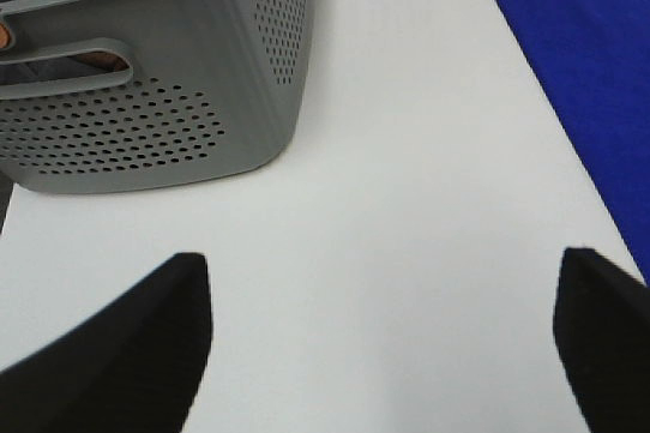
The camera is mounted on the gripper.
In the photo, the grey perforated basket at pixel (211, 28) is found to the left of the gripper.
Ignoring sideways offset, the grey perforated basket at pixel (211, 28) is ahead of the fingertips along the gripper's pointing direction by 253 mm.
